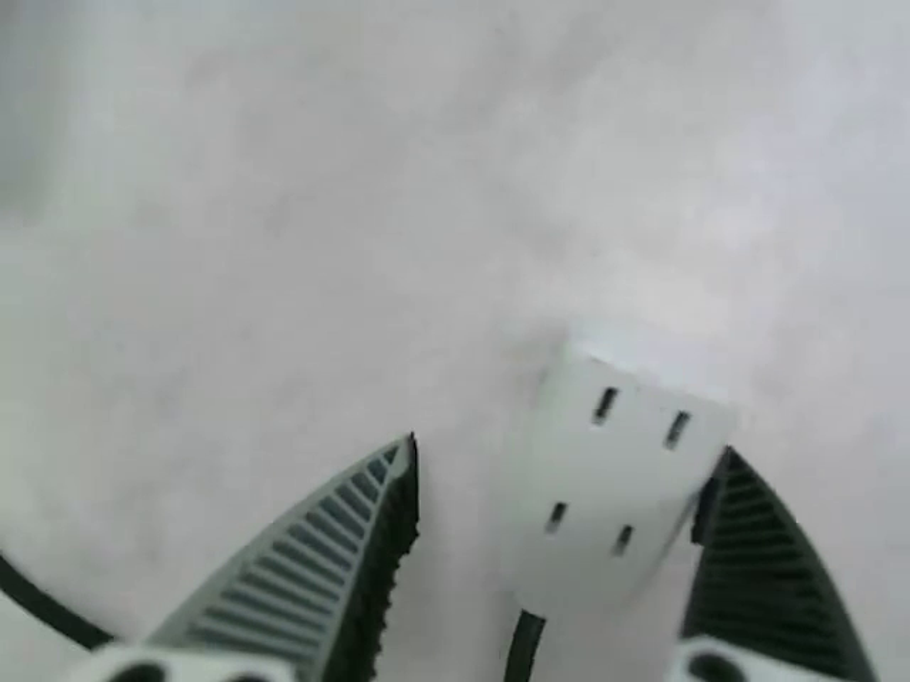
**Question:** With the gripper opened to 5cm, will the white plug at (623, 439) fit between the fingers?
A: Yes
B: No
**Answer:** A

**Question:** If you measured the white plug at (623, 439) with a tape, what would you get along its longest side?
A: 11.9cm
B: 24.3cm
C: 5.8cm
D: 2.9cm
**Answer:** C

**Question:** From this vantage point, how far off is the white plug at (623, 439)?
A: 19.1cm
B: 11.1cm
C: 6.4cm
**Answer:** B

